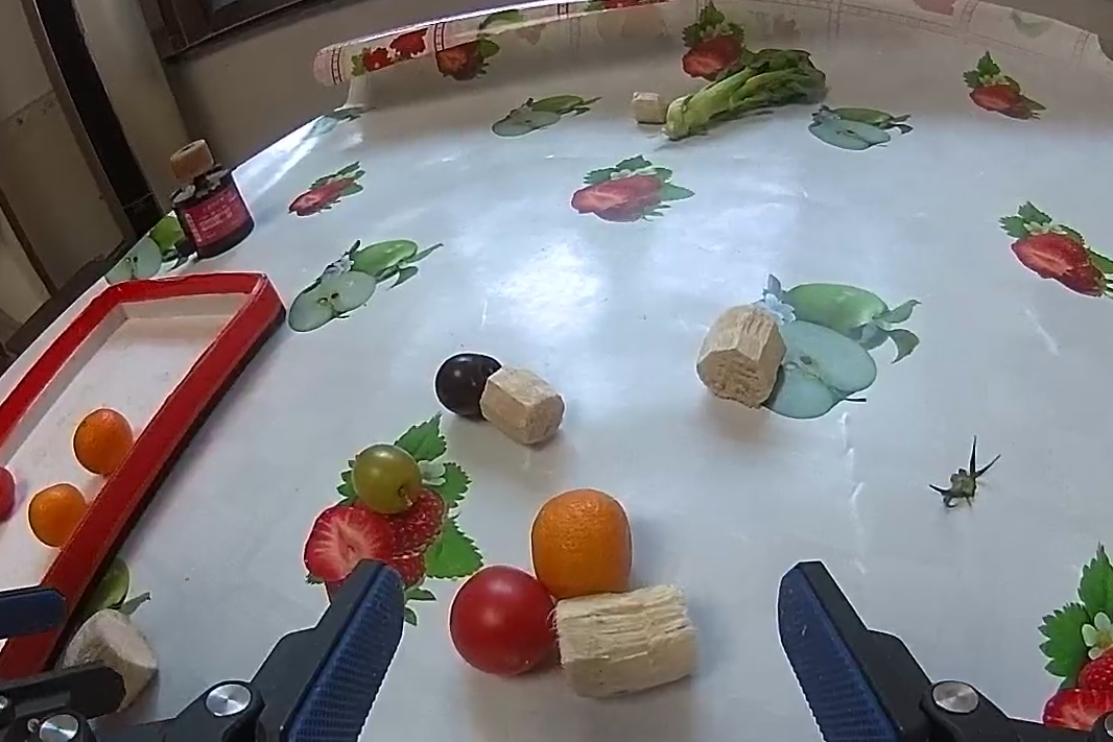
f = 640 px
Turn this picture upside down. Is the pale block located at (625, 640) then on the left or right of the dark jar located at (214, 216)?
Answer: left
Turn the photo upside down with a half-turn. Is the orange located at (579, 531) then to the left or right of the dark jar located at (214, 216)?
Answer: left
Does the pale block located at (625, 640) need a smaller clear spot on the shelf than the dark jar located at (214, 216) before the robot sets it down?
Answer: yes
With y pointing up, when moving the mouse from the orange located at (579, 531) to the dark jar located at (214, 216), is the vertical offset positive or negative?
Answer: positive
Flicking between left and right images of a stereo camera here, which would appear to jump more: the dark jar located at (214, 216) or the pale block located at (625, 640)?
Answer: the pale block
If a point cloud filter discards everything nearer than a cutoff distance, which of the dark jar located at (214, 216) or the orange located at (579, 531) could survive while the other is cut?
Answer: the dark jar
